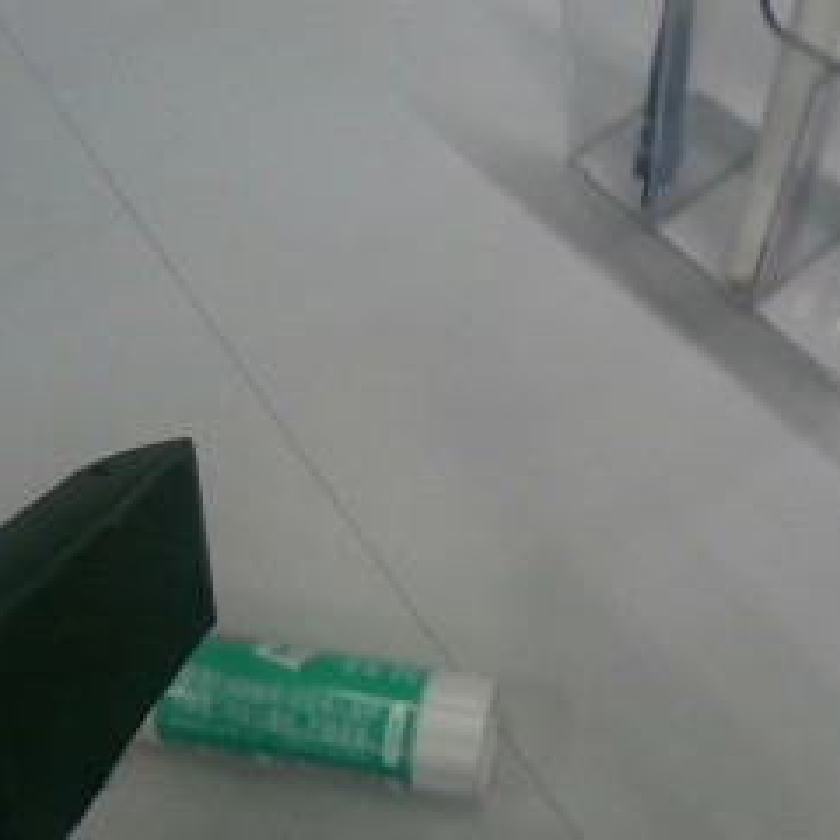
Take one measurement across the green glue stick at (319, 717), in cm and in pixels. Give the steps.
Physical size ≈ 2.2 cm
Edges: (312, 761), (331, 651)
Apparent size = sqrt((331 - 312)^2 + (761 - 651)^2) = 112 px
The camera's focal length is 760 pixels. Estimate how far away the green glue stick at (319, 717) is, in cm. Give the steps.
Distance = focal length * physical size / apparent size = 760 * 2.2 / 112 = 14.9 cm
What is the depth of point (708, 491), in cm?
19.9
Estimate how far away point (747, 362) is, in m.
0.216
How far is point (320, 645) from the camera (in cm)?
18.8
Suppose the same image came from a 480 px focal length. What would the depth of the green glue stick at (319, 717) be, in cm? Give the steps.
Distance = focal length * physical size / apparent size = 480 * 2.2 / 112 = 9.4 cm
